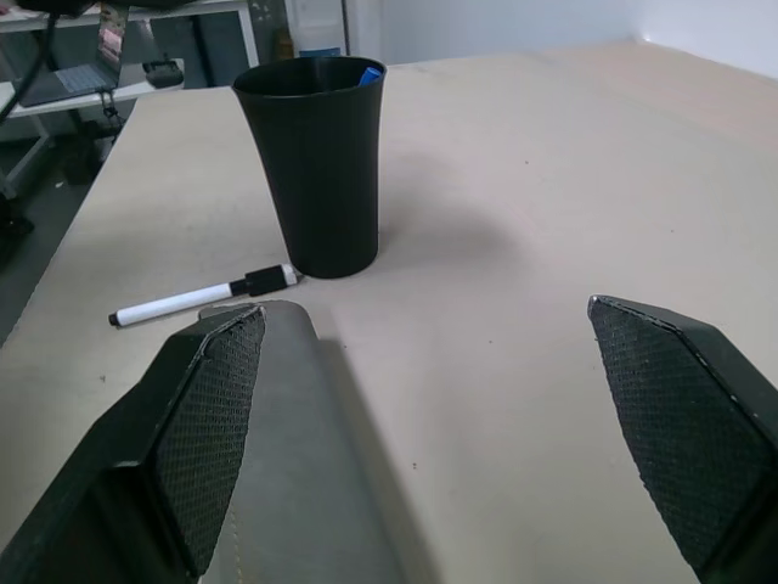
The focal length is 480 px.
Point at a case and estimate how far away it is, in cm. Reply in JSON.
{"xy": [286, 486], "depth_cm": 16.3}
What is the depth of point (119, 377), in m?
0.251
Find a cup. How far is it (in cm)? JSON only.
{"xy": [309, 159], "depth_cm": 24.9}
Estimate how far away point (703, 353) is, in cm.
6.9
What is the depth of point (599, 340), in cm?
10.0
